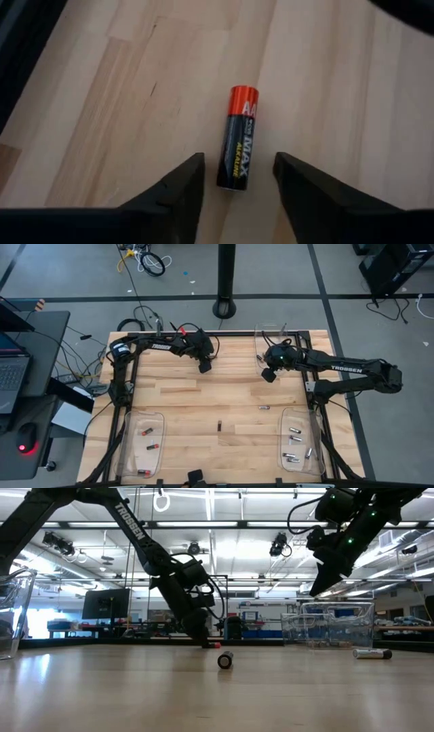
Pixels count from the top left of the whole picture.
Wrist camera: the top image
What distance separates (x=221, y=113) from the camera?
0.111 m

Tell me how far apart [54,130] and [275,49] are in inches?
4.96

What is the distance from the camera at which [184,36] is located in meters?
0.122

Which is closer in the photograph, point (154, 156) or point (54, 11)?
point (154, 156)

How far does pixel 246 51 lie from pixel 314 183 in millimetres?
77

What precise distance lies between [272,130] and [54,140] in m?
0.113

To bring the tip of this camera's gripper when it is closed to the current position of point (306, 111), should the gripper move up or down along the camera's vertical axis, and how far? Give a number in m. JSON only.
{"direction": "up", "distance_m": 0.025}

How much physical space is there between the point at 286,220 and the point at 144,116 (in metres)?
0.085

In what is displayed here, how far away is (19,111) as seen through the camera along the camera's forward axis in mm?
120

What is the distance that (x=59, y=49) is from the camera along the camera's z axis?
0.127m

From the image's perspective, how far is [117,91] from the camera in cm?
11.8

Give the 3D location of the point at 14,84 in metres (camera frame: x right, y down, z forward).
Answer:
(-0.114, -0.022, 0.121)

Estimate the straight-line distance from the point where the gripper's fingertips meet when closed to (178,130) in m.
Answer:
0.034

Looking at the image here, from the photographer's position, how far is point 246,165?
94mm

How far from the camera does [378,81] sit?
0.109 meters

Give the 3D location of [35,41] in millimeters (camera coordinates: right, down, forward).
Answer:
(-107, -48, 127)

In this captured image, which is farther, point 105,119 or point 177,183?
point 105,119

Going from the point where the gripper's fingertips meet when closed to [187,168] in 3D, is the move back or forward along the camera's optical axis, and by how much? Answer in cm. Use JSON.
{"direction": "back", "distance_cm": 2.5}

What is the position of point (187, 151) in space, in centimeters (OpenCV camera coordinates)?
(-1.6, 1.4, 10.8)

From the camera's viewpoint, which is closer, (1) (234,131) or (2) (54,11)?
(1) (234,131)

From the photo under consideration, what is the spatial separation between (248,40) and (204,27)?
0.026 metres

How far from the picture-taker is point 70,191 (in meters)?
0.108

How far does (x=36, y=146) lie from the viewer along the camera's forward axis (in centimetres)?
11.4

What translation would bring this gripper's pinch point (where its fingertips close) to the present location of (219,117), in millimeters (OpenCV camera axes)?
(-9, -22, 1)

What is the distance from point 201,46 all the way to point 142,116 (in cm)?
5.0

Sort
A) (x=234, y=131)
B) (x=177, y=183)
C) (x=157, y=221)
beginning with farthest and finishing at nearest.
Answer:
1. (x=234, y=131)
2. (x=177, y=183)
3. (x=157, y=221)

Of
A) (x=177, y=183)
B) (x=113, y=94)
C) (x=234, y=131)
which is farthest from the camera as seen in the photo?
(x=113, y=94)
